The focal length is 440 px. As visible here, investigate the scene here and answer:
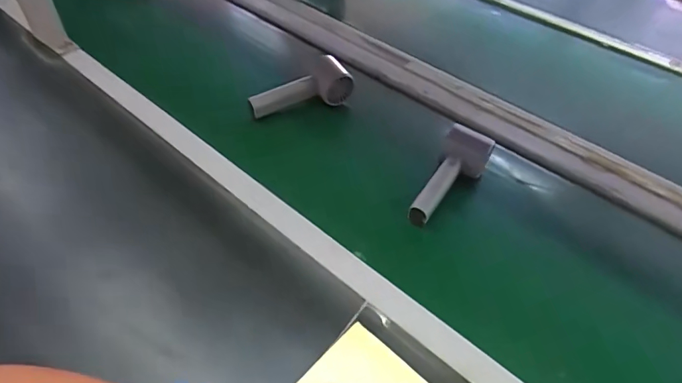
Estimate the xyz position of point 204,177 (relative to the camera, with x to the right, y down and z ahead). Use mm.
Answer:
(-171, -18, 555)

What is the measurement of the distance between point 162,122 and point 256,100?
133mm

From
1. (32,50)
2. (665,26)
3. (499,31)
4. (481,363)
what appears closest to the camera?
(481,363)

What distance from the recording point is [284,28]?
33.67 inches

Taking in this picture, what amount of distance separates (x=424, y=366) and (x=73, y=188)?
531 mm

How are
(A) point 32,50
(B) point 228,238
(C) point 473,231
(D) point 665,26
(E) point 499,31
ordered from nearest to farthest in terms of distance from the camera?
(B) point 228,238
(C) point 473,231
(A) point 32,50
(D) point 665,26
(E) point 499,31

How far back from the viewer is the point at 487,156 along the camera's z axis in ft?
1.926

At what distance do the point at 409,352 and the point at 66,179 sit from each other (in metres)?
0.535

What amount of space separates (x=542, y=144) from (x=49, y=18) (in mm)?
777

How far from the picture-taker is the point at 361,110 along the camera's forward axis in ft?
2.293

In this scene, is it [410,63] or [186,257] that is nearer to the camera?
[186,257]

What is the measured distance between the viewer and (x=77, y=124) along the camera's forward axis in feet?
2.171

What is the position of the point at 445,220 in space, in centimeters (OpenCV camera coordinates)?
(13.5, 3.7, 57.3)

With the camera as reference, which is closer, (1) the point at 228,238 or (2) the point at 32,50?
(1) the point at 228,238

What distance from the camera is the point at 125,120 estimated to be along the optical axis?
25.02 inches

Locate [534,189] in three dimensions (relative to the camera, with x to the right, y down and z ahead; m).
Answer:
(0.263, -0.002, 0.604)

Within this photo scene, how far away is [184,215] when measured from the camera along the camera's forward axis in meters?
0.556

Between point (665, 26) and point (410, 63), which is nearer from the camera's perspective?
point (410, 63)

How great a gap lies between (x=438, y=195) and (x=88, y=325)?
0.450 m

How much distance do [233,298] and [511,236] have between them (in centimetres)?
36.8

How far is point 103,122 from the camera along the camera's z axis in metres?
0.648

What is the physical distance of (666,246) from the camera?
0.578 metres

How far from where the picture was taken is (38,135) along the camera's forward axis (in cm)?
66.0
